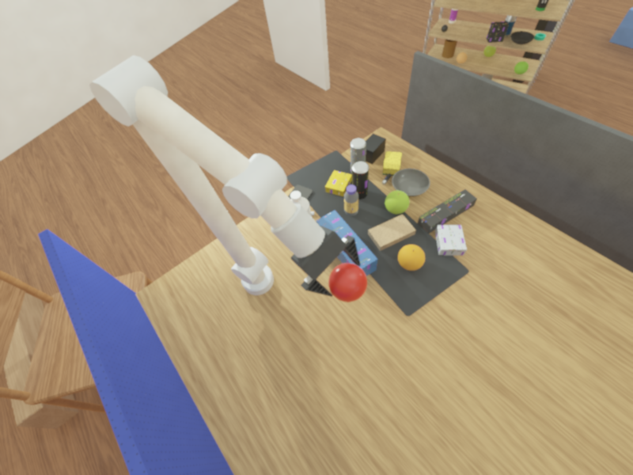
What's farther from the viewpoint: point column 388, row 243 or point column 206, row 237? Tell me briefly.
Looks like point column 206, row 237.
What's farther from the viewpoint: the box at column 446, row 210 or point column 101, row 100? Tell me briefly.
Looks like the box at column 446, row 210.
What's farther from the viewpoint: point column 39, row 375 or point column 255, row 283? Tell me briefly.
Looks like point column 39, row 375.
